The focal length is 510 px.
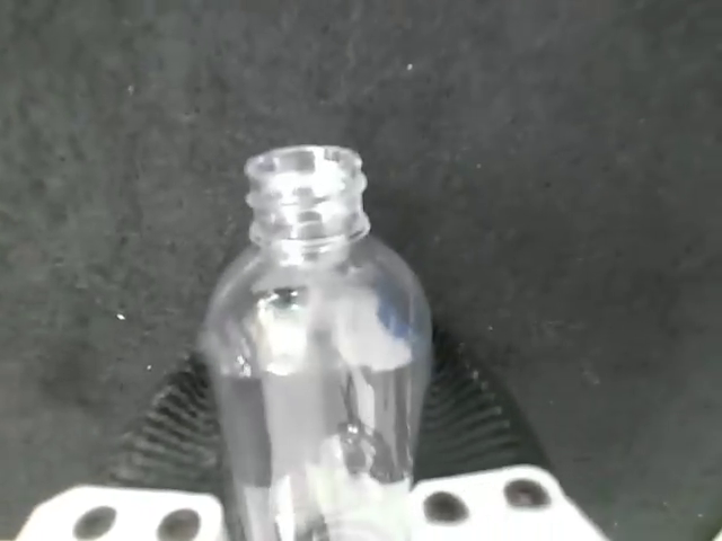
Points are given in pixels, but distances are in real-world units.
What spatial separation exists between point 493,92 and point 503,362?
2.52 inches

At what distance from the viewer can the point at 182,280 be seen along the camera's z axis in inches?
4.63

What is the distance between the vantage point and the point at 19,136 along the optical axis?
0.10m

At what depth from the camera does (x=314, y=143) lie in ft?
0.34

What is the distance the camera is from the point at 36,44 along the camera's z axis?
0.10m

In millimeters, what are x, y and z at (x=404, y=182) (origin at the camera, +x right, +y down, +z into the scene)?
(11, -18, 109)

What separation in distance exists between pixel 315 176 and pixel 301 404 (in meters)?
0.04

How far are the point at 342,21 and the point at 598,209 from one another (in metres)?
0.07

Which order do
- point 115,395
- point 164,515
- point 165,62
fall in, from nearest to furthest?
point 164,515 < point 165,62 < point 115,395

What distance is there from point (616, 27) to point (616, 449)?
0.343 ft

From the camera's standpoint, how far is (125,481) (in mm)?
83

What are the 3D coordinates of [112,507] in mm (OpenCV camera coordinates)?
(-37, 37, 78)

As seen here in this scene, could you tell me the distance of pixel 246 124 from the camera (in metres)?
0.10

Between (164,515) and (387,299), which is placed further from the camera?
(387,299)

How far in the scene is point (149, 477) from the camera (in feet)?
0.28

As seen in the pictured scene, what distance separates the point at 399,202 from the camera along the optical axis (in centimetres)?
11.1

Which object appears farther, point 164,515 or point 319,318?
point 319,318
